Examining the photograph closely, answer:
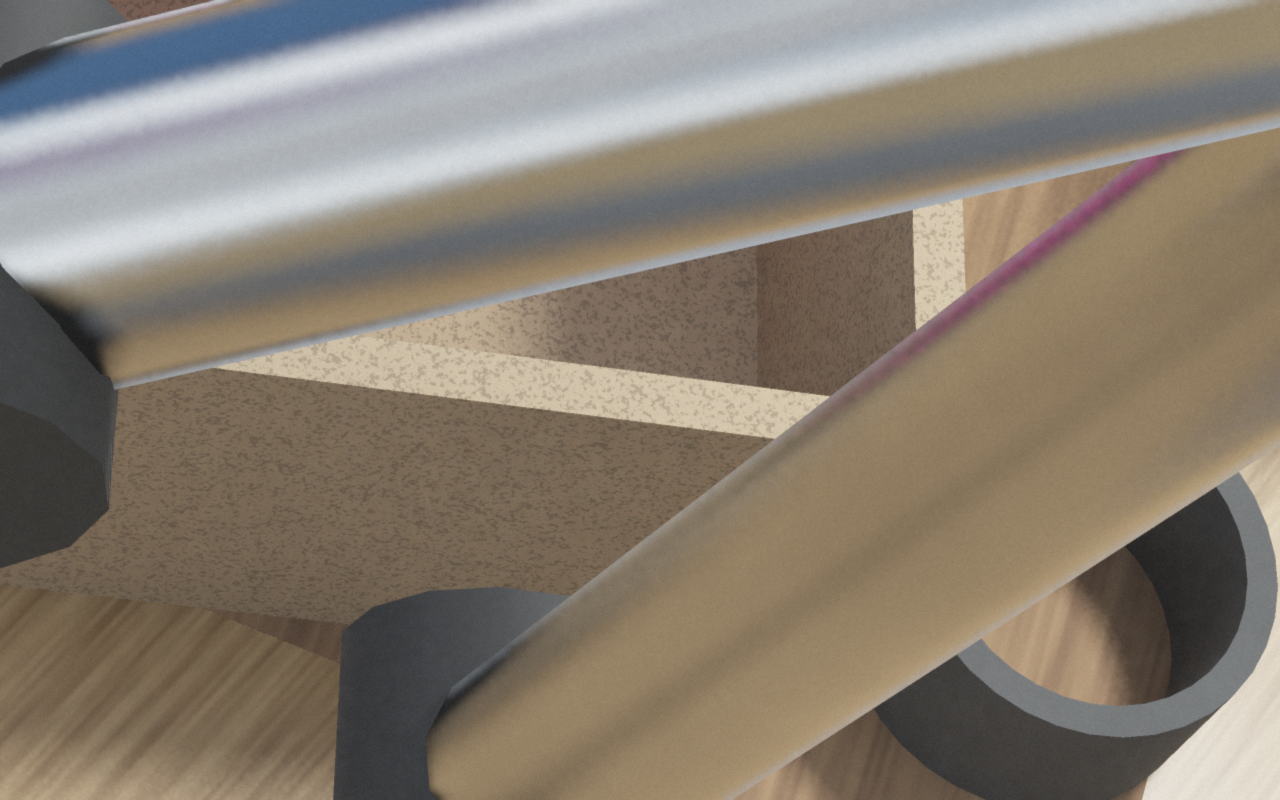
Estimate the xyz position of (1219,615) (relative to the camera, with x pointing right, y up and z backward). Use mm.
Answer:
(137, -51, -1026)

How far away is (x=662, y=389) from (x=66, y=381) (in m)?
0.358

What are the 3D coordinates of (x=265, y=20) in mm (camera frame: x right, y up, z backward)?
(-48, 49, -555)

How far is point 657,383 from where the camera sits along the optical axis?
90.9 cm

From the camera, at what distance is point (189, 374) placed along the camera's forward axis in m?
0.885

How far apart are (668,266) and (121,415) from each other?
19.8 centimetres

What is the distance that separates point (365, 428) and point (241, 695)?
4.08 inches

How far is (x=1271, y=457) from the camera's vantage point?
1.087 metres

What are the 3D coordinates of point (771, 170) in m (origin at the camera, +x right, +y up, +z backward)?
(0.016, 0.028, -0.537)

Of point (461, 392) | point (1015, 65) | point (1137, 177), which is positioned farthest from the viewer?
point (461, 392)

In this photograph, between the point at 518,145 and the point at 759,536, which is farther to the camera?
the point at 759,536

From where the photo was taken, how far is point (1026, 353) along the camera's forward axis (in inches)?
25.17

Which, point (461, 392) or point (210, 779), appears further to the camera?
point (210, 779)

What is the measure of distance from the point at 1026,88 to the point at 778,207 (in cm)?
3.6

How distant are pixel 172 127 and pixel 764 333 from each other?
51.0 centimetres

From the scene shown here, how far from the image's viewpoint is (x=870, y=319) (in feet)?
3.169

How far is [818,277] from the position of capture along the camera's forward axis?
101.1 centimetres

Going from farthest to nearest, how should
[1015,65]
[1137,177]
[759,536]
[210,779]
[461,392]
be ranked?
1. [210,779]
2. [461,392]
3. [759,536]
4. [1137,177]
5. [1015,65]

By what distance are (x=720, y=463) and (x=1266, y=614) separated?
0.525ft

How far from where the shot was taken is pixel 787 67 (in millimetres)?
530

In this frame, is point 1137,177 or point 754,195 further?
point 1137,177

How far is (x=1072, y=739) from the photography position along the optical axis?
987mm

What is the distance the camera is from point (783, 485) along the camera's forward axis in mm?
698
